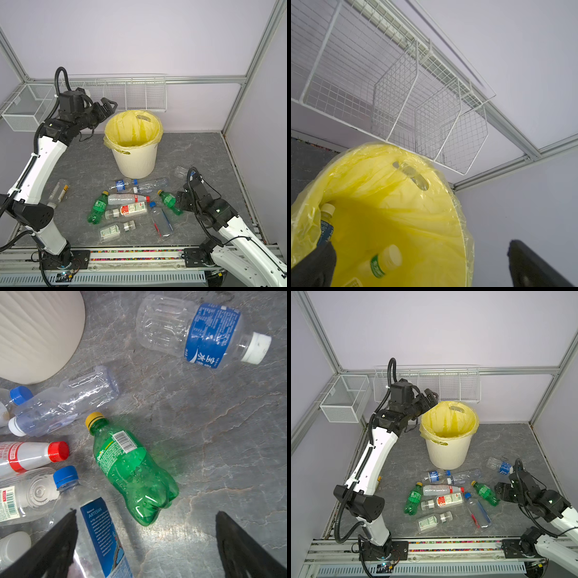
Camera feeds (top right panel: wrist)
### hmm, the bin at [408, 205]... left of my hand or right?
left

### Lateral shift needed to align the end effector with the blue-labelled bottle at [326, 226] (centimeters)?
left 19.3cm

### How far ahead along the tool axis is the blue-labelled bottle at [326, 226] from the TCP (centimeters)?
about 21.2cm

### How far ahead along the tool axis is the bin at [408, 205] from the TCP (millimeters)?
about 233mm

